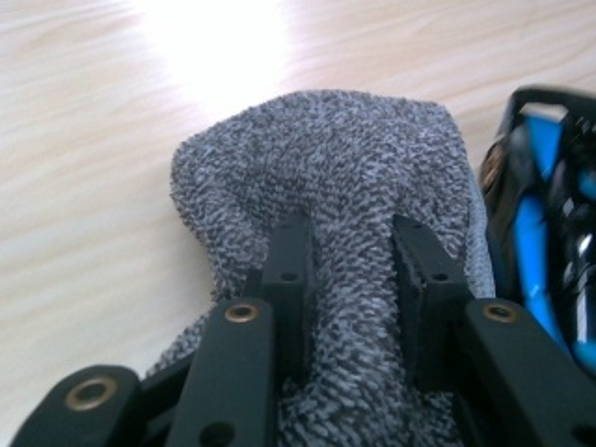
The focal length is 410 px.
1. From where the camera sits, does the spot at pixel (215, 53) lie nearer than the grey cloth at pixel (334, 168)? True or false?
false
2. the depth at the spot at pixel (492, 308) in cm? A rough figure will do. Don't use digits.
seven centimetres
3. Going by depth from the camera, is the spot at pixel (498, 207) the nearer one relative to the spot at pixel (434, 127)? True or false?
false
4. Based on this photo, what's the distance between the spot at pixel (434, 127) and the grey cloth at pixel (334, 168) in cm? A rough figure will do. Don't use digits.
three centimetres
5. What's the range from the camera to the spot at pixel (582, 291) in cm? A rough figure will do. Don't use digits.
eleven centimetres
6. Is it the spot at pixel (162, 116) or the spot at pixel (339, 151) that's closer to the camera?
the spot at pixel (339, 151)
